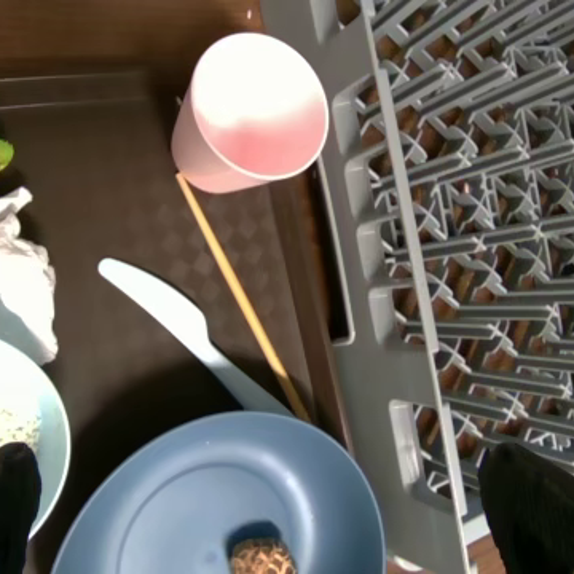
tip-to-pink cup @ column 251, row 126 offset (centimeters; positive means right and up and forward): (-1, 2, 25)
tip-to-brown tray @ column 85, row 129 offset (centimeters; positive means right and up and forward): (-11, 2, 24)
